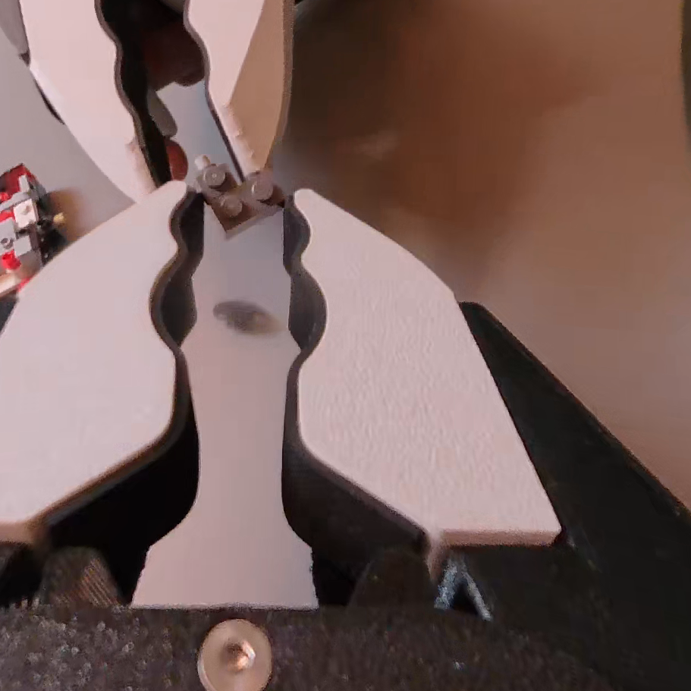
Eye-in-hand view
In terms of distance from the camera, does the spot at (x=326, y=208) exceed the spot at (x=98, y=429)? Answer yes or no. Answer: Yes
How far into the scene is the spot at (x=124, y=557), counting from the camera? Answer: 7.5 cm
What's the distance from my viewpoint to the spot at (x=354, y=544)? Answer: 7.5 cm
